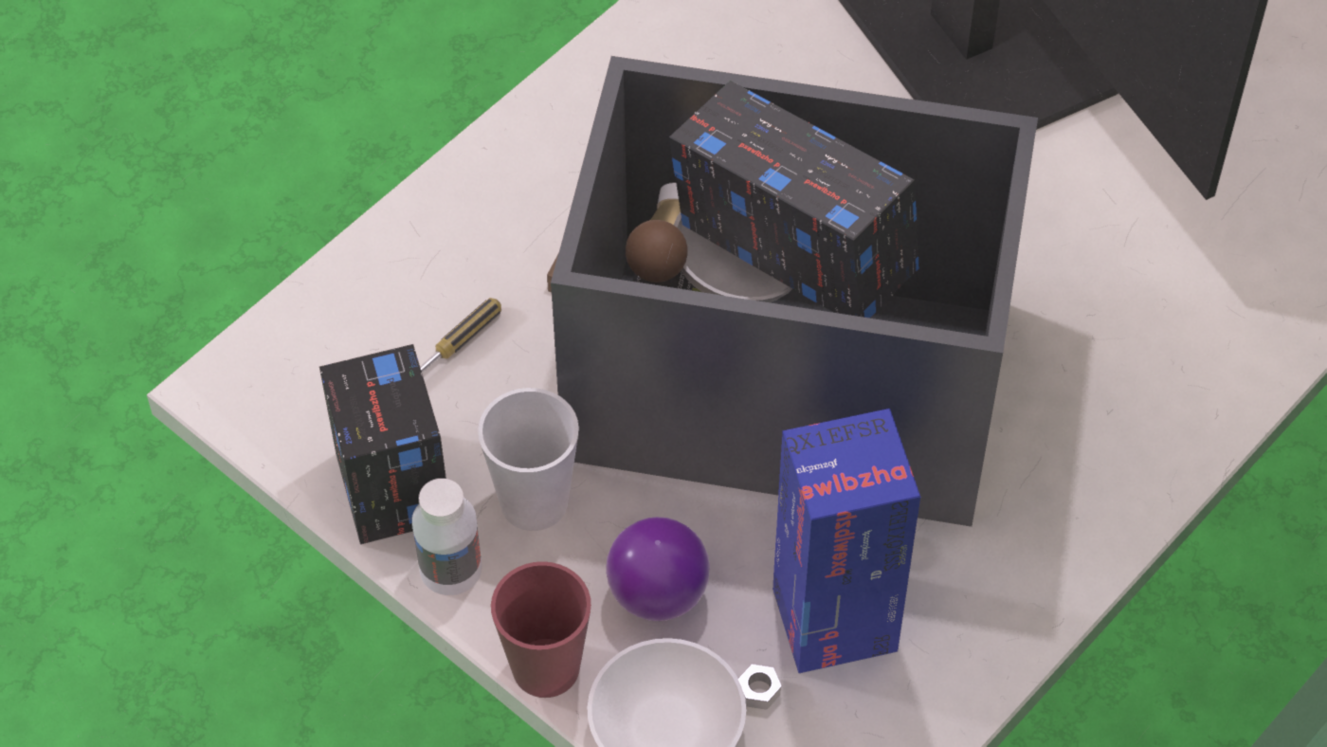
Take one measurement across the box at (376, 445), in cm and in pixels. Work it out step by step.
Actual size ≈ 7.1 cm
Edges: (336, 456), (438, 430)
Size in the image = √((438 - 336)² + (456 - 430)²) = 105 px
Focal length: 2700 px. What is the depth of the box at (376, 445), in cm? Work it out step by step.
Depth = focal length × actual size / size in the image = 2700 × 7.1 / 105 = 182.6 cm
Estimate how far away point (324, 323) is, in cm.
203.6
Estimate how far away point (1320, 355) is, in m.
2.018
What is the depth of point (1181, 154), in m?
1.959
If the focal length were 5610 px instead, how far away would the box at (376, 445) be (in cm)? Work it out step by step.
Depth = focal length × actual size / size in the image = 5610 × 7.1 / 105 = 379.3 cm
